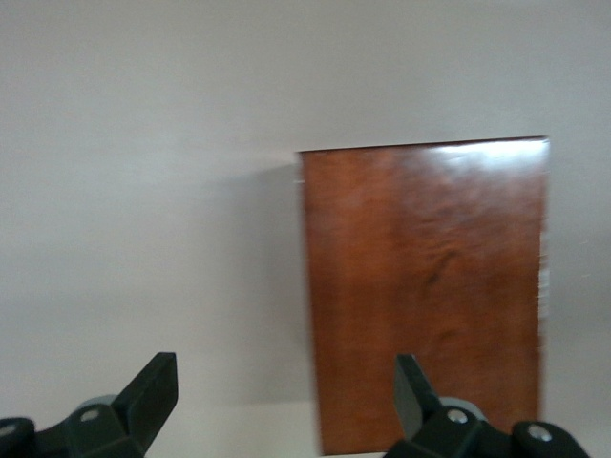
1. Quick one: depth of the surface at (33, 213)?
Roughly 23.4 inches.
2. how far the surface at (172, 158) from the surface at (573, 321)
approx 28.2 inches
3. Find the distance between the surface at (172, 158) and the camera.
The camera is 22.9 inches from the surface at (172, 158).
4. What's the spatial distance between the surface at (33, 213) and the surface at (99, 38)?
It's about 11.6 inches.
